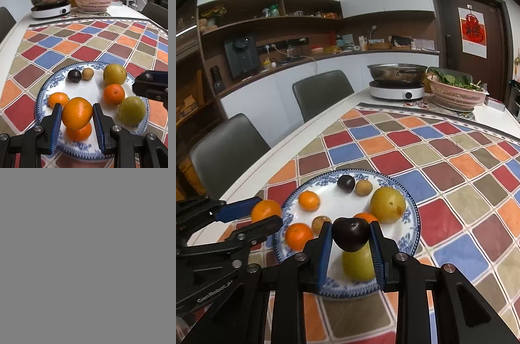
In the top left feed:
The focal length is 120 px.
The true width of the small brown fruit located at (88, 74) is 3 cm.
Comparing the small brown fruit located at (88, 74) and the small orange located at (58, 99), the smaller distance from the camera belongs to the small orange.
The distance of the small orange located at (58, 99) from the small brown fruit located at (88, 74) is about 9 cm.
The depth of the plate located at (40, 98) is 22 cm.
